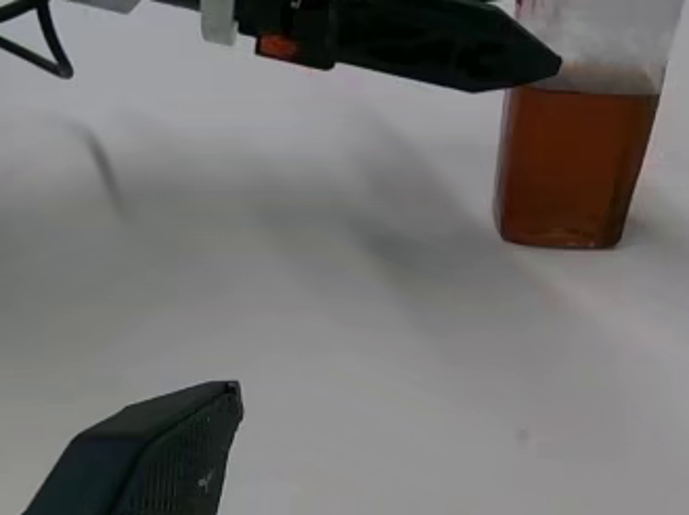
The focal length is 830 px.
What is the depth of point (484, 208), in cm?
38.0
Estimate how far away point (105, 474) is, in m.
0.071
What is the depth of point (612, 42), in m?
0.304
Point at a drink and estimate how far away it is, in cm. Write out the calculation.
Location: (574, 145)
Edges: (499, 160), (636, 174)
Size in pixels = sqrt((636 - 499)^2 + (174 - 160)^2) = 138 px
True size ≈ 5.7 cm
Depth = focal length * true size / size in pixels = 830 * 5.7 / 138 = 34.3 cm
